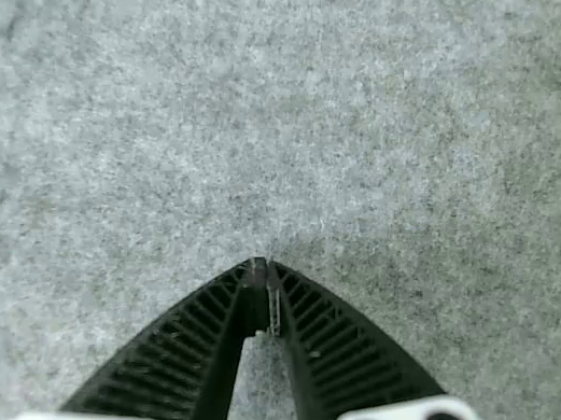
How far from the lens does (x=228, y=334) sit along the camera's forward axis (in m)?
0.101

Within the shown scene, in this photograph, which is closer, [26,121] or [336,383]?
[336,383]

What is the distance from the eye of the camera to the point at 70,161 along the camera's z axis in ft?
0.451

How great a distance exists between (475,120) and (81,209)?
11.1cm

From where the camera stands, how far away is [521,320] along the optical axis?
5.06 inches

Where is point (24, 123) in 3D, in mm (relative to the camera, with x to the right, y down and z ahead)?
(-72, -25, 139)

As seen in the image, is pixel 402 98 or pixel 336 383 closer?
pixel 336 383

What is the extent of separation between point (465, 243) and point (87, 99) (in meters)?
0.111

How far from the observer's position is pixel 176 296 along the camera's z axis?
0.438 ft

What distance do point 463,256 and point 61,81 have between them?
0.398 ft

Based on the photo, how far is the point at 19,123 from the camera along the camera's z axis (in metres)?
0.139

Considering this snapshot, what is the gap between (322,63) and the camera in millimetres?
135

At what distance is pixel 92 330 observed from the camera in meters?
0.134

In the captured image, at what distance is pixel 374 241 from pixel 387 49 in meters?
0.053

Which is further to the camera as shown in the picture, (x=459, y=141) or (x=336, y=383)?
(x=459, y=141)

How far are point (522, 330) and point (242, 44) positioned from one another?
0.352ft

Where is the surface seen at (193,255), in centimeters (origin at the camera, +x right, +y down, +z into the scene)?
(-2.4, 1.2, 13.4)

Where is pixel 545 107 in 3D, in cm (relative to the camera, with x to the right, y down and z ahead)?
(7.1, -2.8, 13.1)

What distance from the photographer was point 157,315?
0.133 metres

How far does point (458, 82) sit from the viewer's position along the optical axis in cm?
13.2

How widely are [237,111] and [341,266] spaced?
5.1cm
